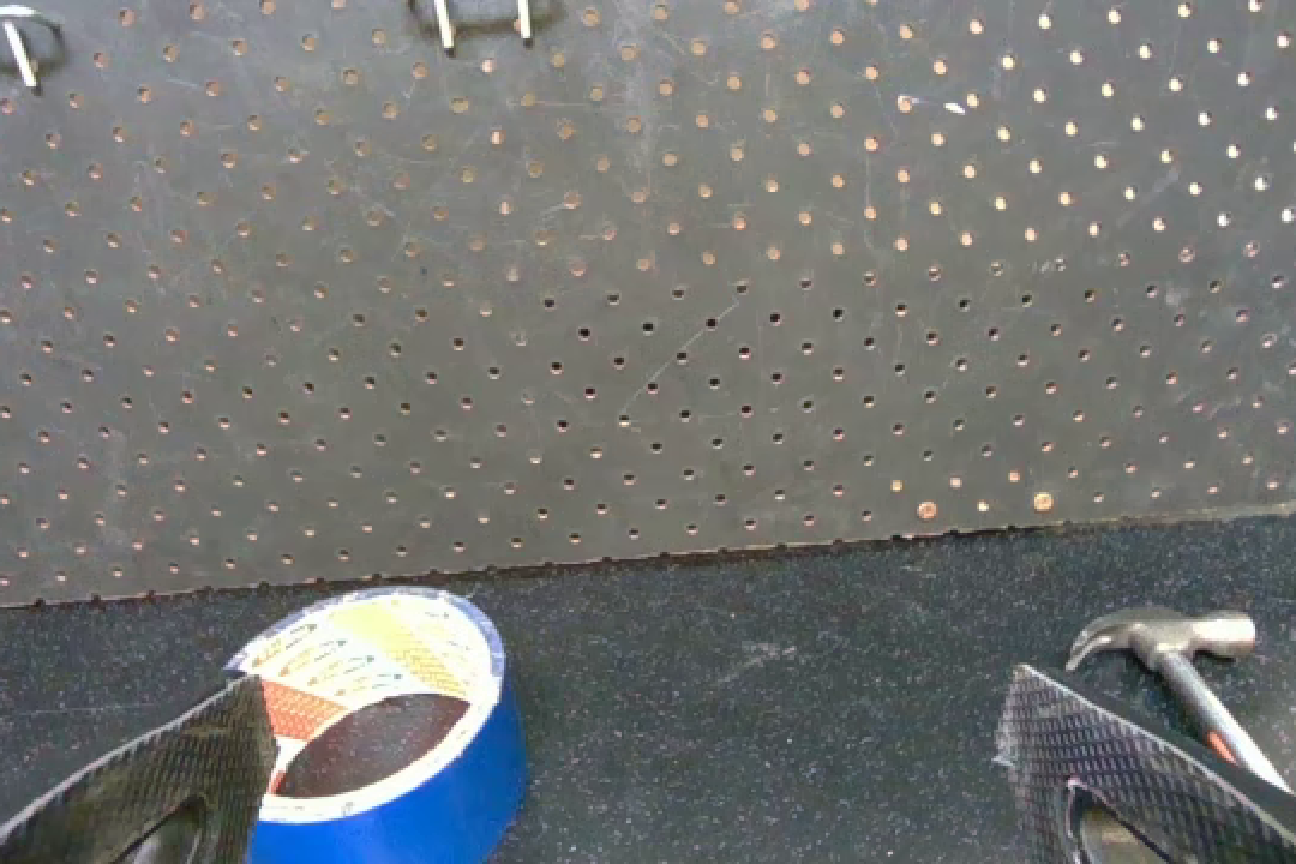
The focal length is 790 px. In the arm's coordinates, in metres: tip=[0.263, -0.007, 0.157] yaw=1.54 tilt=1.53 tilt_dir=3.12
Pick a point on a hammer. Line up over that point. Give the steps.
Hammer: at (1155, 632)
Spot straight below the gripper: below the image
Error right in the image ≈ 0.171 m
Error up in the image ≈ 0.137 m
Image right, in the arm's axes = (cos(yaw), sin(yaw)) = (cos(1.54), sin(1.54)) = (0.031, 1.000)
Image up, in the arm's axes = (-sin(yaw), cos(yaw)) = (-1.000, 0.031)
Move = error right × image right + error up × image up = 0.171 × (0.031, 1.000) + 0.137 × (-1.000, 0.031) = (-0.132, 0.175) m
Target = tip + move = (0.263, -0.007) + (-0.132, 0.175) = (0.131, 0.168) m
Distance to move = √((-0.132)² + 0.175²) = 0.219 m
Lined up to begin with (within 0.02 m)? 0.219 ≥ 0.02, so no
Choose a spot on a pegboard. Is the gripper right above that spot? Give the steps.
Pegboard: at (714, 274)
Spot straight below the gripper: below the image
Error right in the image ≈ 0.022 m
Error up in the image ≈ 0.231 m
Image right, in the arm's axes = (cos(yaw), sin(yaw)) = (cos(1.54), sin(1.54)) = (0.031, 1.000)
Image up, in the arm's axes = (-sin(yaw), cos(yaw)) = (-1.000, 0.031)
Move = error right × image right + error up × image up = 0.022 × (0.031, 1.000) + 0.231 × (-1.000, 0.031) = (-0.230, 0.029) m
Target = tip + move = (0.263, -0.007) + (-0.230, 0.029) = (0.033, 0.022) m
Distance to move = √((-0.230)² + 0.029²) = 0.232 m
Lined up (within 0.02 m)? 0.232 ≥ 0.02, so no
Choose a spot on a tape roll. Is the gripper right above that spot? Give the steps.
Tape roll: at (382, 663)
Spot straight below the gripper: below the image
Error right in the image ≈ -0.104 m
Error up in the image ≈ 0.129 m
Image right, in the arm's axes = (cos(yaw), sin(yaw)) = (cos(1.54), sin(1.54)) = (0.031, 1.000)
Image up, in the arm's axes = (-sin(yaw), cos(yaw)) = (-1.000, 0.031)
Move = error right × image right + error up × image up = -0.104 × (0.031, 1.000) + 0.129 × (-1.000, 0.031) = (-0.132, -0.100) m
Target = tip + move = (0.263, -0.007) + (-0.132, -0.100) = (0.131, -0.107) m
Distance to move = √((-0.132)² + (-0.100)²) = 0.166 m
Lined up (within 0.02 m)? 0.166 ≥ 0.02, so no
